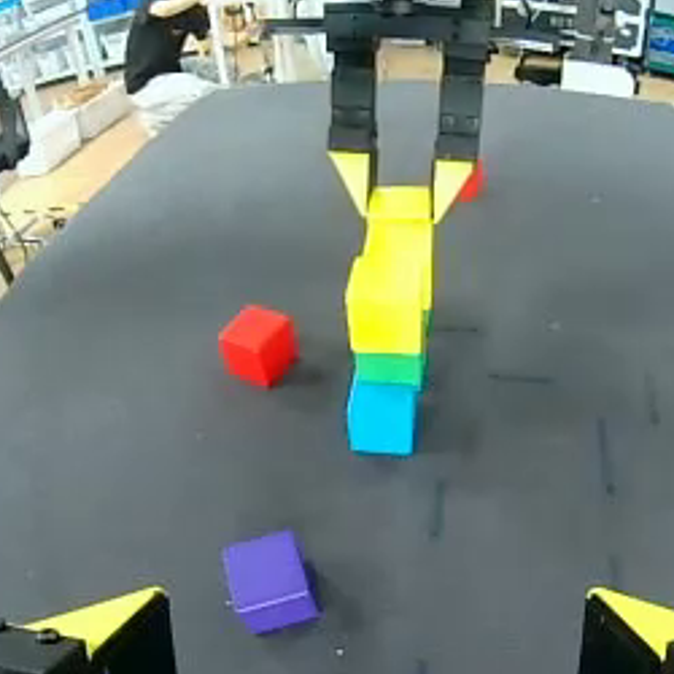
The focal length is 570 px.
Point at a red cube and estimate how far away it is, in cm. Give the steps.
Pixel: (257, 343)
Edges: (238, 376), (280, 313)
Size in pixels = sqrt((280 - 238)^2 + (376 - 313)^2) = 76 px
Real size: about 4.3 cm
Depth = focal length * real size / size in pixels = 570 * 4.3 / 76 = 32.2 cm
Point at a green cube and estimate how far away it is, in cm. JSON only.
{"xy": [400, 370], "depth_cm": 25.9}
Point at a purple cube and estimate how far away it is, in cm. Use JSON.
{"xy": [262, 567], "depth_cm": 21.2}
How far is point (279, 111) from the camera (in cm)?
61.9
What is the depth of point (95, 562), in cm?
24.6
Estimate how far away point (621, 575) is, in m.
0.23
